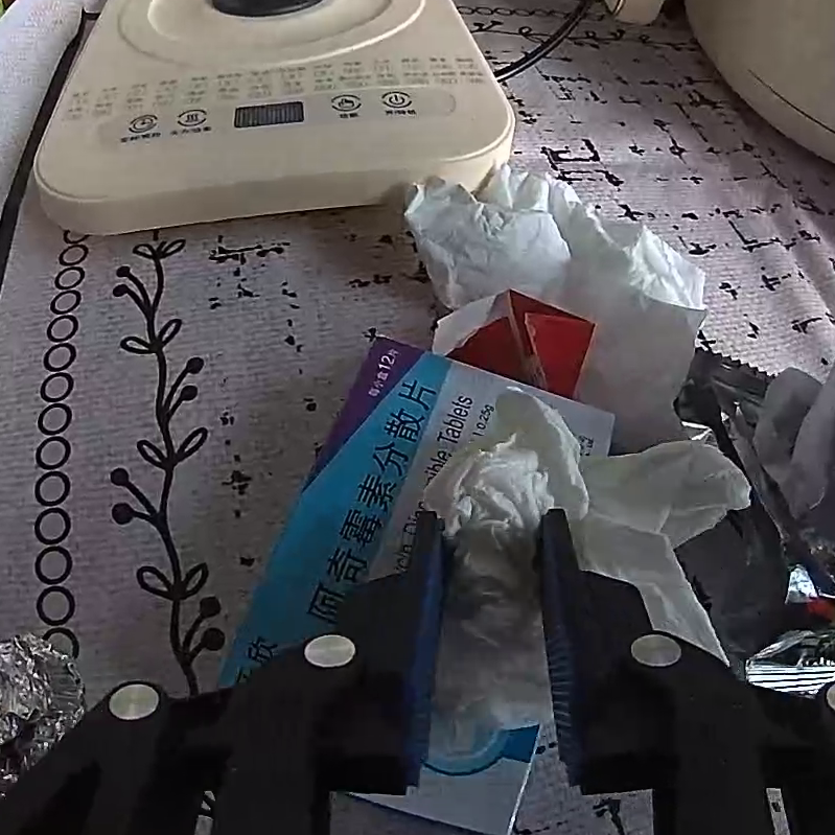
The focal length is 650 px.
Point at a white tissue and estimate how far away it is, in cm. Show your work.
Pixel: (530, 235)
Opposite edges: (406, 218), (689, 364)
Apparent size = √((689 - 406)² + (364 - 218)²) = 318 px
Physical size ≈ 9.2 cm
Distance = focal length · physical size / apparent size = 650 · 9.2 / 318 = 18.8 cm
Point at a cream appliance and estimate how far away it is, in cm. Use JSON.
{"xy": [309, 74], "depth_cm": 21.3}
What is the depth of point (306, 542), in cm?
12.6
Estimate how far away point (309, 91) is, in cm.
20.7
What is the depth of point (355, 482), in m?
0.135
